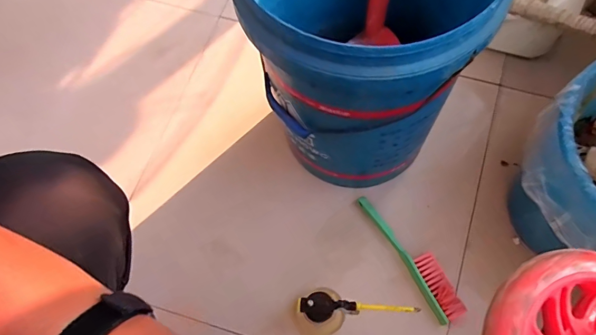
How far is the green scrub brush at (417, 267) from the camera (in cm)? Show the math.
Edges: (365, 197), (451, 322)
True size parallel to the image plane ≈ 26.0 cm
Size in the image = √((451 − 365)² + (322 − 197)²) = 152 px
Focal length ≈ 400 px
Distance from the camera = focal length × true size ÷ size in the image = 400 × 26.0 ÷ 152 = 68.4 cm
